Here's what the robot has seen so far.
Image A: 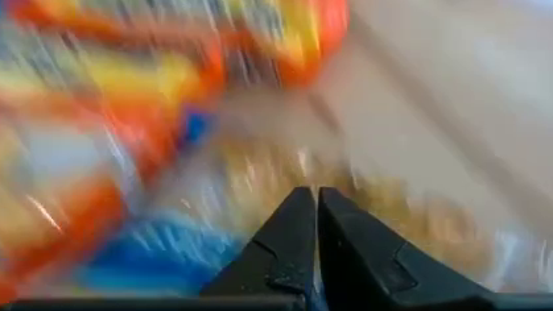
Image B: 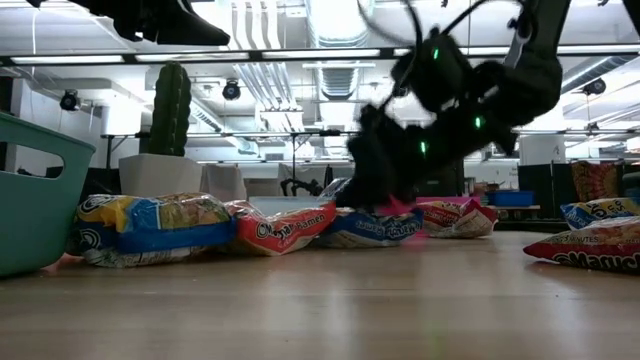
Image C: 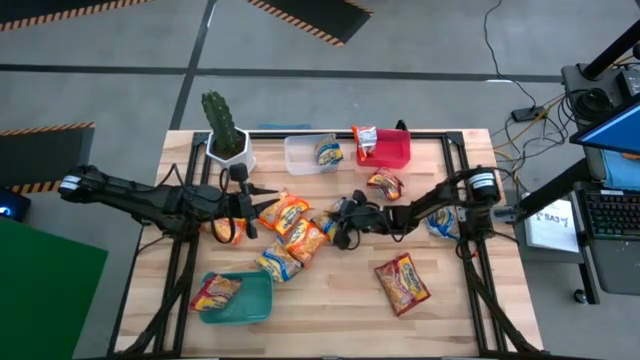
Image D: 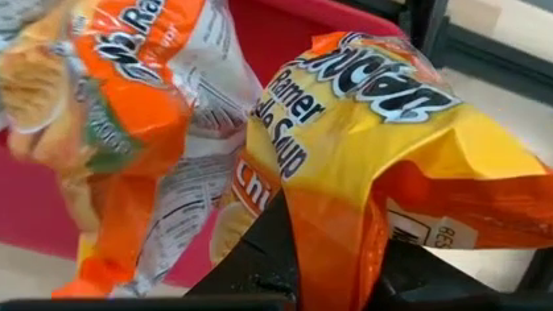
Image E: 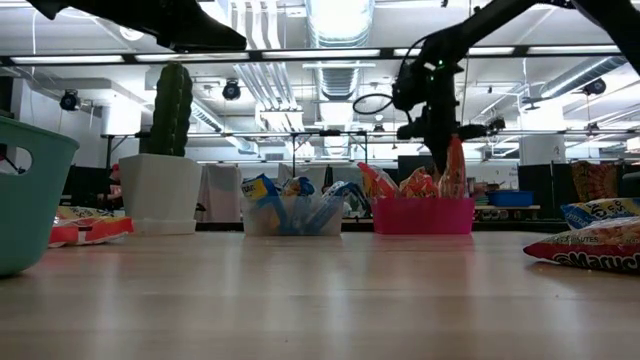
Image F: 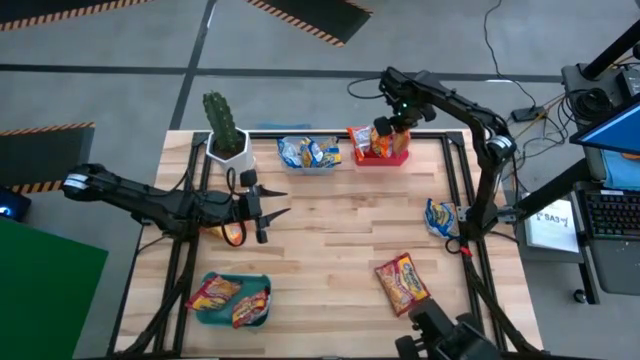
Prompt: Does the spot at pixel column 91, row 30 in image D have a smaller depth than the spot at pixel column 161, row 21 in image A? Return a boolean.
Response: True

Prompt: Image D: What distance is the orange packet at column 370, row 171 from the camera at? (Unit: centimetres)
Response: 7.6 cm.

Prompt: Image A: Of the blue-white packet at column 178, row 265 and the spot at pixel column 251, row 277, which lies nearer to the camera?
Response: The spot at pixel column 251, row 277.

